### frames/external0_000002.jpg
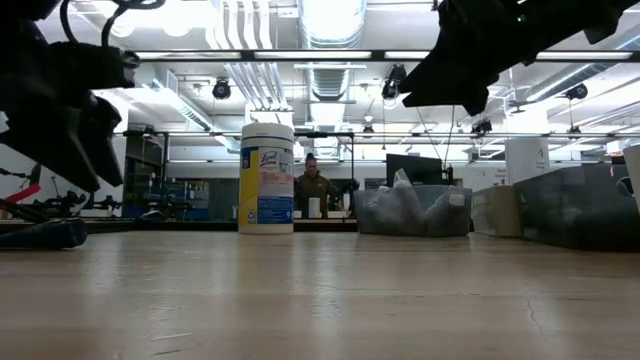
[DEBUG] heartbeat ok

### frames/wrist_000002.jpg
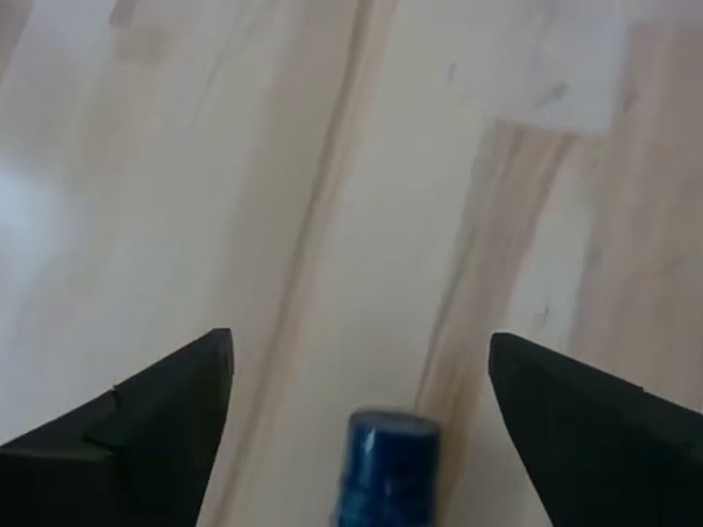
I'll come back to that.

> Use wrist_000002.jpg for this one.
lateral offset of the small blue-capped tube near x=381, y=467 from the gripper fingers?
Right 8 mm
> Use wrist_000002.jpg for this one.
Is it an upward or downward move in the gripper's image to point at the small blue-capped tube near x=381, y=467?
Down
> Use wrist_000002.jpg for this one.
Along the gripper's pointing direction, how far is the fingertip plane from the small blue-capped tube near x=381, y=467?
About 16 mm
